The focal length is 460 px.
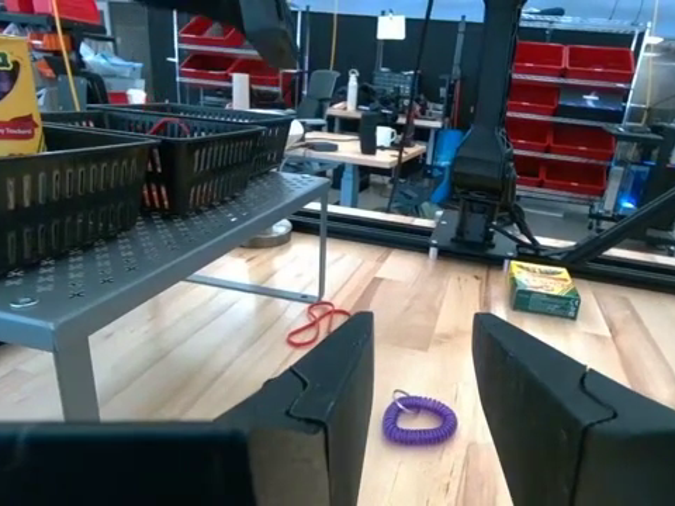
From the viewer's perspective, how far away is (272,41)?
265 millimetres

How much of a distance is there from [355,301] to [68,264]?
321mm

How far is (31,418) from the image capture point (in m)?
0.327

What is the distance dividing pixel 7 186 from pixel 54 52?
2.697m

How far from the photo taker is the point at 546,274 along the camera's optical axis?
0.543 m

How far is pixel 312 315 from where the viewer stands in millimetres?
477

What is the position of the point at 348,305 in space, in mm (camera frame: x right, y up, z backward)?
(13, -58, -504)

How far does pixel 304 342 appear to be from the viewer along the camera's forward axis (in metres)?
0.427

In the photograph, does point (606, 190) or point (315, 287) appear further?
point (606, 190)

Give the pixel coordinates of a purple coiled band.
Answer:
(421, 419)

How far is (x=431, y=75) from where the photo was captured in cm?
390.5

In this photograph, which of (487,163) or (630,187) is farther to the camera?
(630,187)

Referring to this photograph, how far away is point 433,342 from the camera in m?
0.436

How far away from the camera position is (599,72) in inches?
137.81

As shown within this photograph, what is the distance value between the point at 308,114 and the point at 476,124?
295.2cm

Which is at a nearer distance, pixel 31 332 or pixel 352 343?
pixel 352 343

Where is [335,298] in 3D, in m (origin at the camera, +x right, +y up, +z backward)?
(-0.001, -0.052, -0.518)
